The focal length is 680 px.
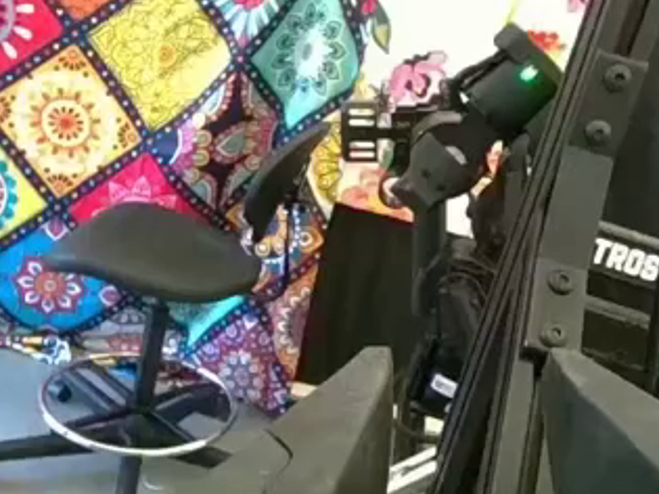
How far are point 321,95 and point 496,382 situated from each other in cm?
175.8

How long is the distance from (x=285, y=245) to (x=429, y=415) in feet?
4.820

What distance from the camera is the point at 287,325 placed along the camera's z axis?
2006 millimetres

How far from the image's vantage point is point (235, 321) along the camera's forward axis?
2023 millimetres

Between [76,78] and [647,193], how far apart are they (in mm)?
1675

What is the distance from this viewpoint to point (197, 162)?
77.63 inches

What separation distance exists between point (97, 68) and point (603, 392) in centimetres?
200.9

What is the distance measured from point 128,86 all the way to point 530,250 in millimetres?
1872

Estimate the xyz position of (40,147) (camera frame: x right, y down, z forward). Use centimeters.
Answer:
(-80.4, -28.0, 198.9)

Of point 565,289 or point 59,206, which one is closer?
point 565,289

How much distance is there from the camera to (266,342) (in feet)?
6.675

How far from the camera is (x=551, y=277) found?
0.637ft

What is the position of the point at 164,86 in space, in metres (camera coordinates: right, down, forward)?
(-0.448, -0.440, 1.910)

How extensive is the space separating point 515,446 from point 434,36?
1.793 m

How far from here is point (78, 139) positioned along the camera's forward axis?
1.975 metres

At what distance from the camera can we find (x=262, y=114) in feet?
6.295

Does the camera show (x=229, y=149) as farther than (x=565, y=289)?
Yes

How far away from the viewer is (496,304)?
0.670 ft

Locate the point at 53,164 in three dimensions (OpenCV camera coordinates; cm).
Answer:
(-77.5, -23.5, 200.1)

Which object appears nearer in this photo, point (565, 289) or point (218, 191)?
point (565, 289)

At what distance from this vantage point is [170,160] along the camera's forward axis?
6.476 feet
